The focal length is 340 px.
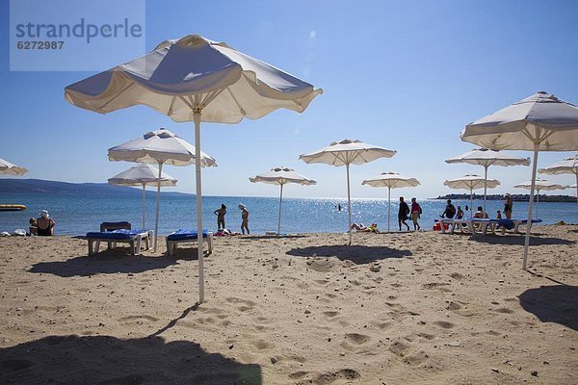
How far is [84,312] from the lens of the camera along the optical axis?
11.6 feet

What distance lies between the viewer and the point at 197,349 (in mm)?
2779

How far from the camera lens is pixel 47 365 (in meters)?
2.42

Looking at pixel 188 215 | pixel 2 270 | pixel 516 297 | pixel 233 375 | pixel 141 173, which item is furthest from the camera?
pixel 188 215

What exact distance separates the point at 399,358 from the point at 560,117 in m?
4.11

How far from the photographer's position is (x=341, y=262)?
618cm

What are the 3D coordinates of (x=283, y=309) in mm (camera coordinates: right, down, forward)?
(-58, 1281, 3775)

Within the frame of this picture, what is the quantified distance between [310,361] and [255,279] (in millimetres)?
2483

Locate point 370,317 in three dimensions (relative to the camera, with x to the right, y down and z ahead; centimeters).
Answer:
(84, 128, 355)

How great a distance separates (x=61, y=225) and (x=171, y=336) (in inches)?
1138

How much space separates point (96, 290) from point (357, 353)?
11.0 feet

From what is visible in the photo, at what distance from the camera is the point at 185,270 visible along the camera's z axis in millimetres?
5699

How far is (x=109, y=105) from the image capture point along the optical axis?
3787 mm

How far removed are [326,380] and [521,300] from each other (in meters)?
2.91

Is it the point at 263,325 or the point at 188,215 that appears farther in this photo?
the point at 188,215

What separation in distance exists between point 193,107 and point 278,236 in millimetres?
8543

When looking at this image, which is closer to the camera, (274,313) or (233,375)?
(233,375)

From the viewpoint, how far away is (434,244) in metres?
8.50

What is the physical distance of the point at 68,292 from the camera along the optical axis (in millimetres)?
4203

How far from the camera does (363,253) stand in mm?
7148

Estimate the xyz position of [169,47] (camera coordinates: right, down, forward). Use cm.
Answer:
(-122, -148, 352)

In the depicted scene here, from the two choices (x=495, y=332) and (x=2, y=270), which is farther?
(x=2, y=270)

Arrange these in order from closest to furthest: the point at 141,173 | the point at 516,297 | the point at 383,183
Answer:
the point at 516,297 < the point at 141,173 < the point at 383,183
